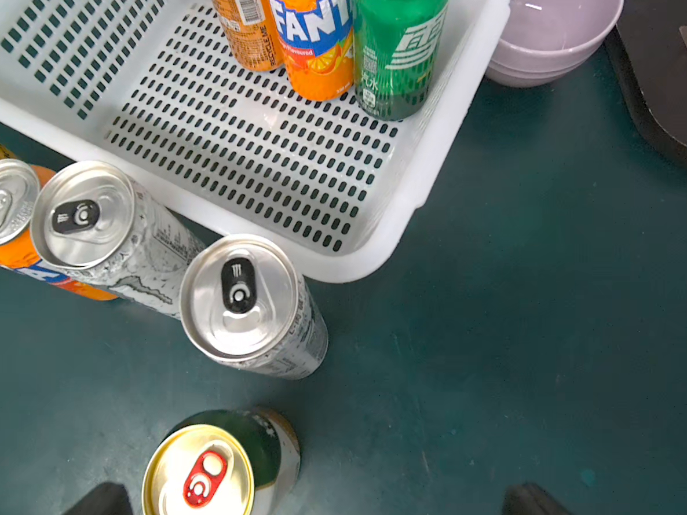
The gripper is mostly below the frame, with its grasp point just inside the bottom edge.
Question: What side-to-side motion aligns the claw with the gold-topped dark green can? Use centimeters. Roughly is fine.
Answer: left: 4

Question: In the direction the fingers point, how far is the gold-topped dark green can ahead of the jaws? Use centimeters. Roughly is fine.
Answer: 6

